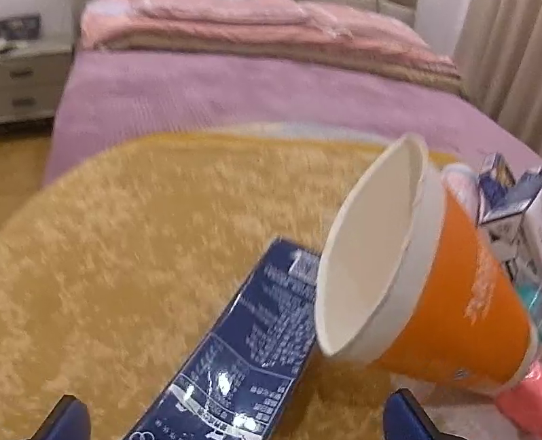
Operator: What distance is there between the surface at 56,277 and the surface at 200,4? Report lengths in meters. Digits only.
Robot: 1.51
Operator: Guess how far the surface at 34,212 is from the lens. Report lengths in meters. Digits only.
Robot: 0.25
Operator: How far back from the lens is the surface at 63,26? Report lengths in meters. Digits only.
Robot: 1.87
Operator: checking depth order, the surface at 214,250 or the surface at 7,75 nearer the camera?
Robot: surface at 214,250
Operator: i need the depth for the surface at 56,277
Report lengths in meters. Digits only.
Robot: 0.21
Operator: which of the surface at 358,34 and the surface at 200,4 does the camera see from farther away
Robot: surface at 358,34
